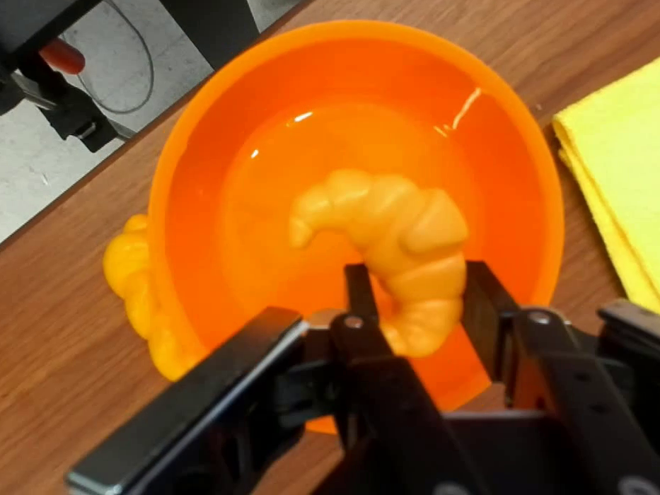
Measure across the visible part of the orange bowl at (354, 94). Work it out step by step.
Real span ≈ 15.4 cm
Edge pixels: (150, 201), (547, 148)
Span in pixels = √((547 − 150)² + (201 − 148)²) = 401 px
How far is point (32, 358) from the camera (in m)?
0.24
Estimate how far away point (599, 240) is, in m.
0.24
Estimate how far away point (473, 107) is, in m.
0.21
